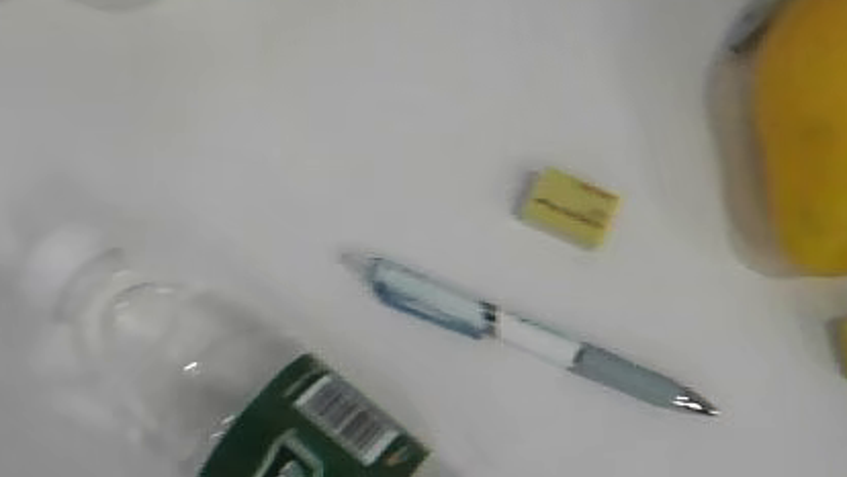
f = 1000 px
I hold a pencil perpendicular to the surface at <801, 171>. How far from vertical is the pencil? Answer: roughly 57°
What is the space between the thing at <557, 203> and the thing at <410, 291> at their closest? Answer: roughly 33 mm
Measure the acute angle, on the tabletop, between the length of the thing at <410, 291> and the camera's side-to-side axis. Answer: roughly 22°
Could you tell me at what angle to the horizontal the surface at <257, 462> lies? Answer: roughly 22°
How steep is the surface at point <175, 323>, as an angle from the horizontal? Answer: roughly 0°
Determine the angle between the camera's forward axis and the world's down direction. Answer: roughly 20°
